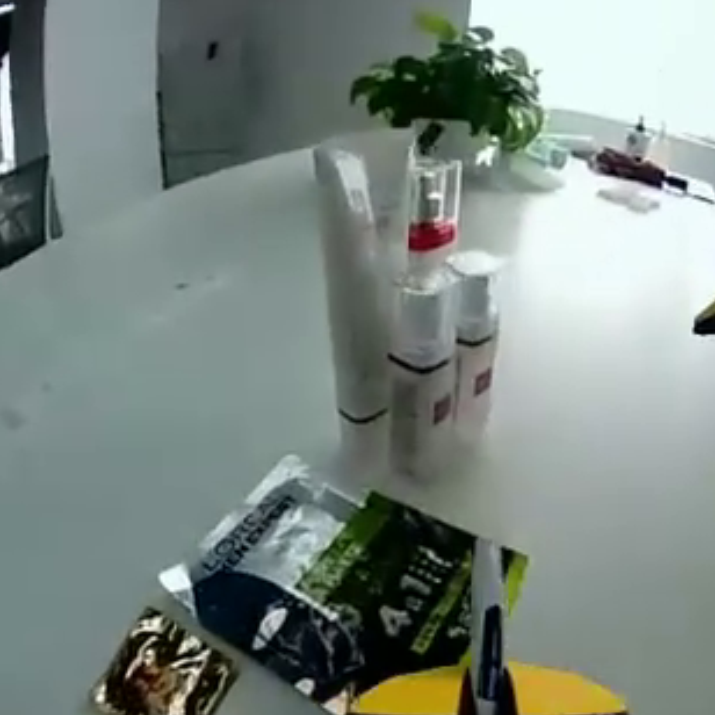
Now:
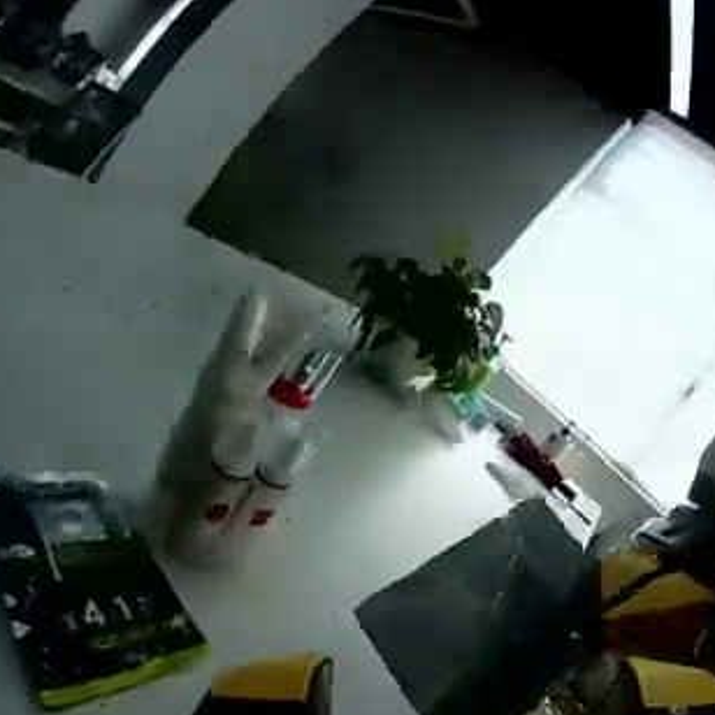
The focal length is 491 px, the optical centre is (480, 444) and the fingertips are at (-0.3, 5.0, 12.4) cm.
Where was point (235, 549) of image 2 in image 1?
[471, 428]
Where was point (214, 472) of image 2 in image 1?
[411, 372]
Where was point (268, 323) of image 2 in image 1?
[369, 176]
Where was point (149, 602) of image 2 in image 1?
[435, 554]
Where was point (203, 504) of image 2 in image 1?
[423, 413]
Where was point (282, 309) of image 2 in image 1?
[370, 155]
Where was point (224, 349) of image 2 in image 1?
[338, 237]
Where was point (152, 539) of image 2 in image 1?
[384, 485]
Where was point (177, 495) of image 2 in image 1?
[391, 424]
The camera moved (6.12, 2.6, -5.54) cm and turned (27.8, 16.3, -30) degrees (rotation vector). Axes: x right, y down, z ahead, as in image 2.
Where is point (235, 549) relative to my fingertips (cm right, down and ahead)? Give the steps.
Same point in image 1: (471, 428)
Lens distortion: too large to triangulate
Depth by eye ≈ 31.2 cm
Right of the camera ≈ -17.4 cm
Down from the camera ≈ 7.4 cm
Offset = (right, down, depth) − fingertips = (-17.4, 7.4, 31.2) − (-0.3, 5.0, 12.4) = (-17.1, 2.4, 18.8) cm
Between the fingers? no
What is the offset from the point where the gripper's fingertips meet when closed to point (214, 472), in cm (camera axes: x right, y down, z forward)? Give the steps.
Same point in image 1: (411, 372)
Lens distortion: large, but it mostly cancels out here
With the camera's turn undone = (411, 372) rotated by (-27.8, -16.3, 30) degrees = (244, 542)
Shift in y = 542 − 472 = 70 px
Pixels from centre = 542 − 444 = 98 px
Depth = (focal length × move down − pixels from centre × move ahead) / shift = (491 × 2.6 − 98 × (-5.54)) / 70 = (1276.6 − (-542.92)) / 70 = 1819.52 / 70 = 26.0 cm
Right of the camera ≈ -15.7 cm
Down from the camera ≈ 1.7 cm
Offset = (right, down, depth) − fingertips = (-15.7, 1.7, 26.0) − (-0.3, 5.0, 12.4) = (-15.4, -3.3, 13.6) cm
Between the fingers? no
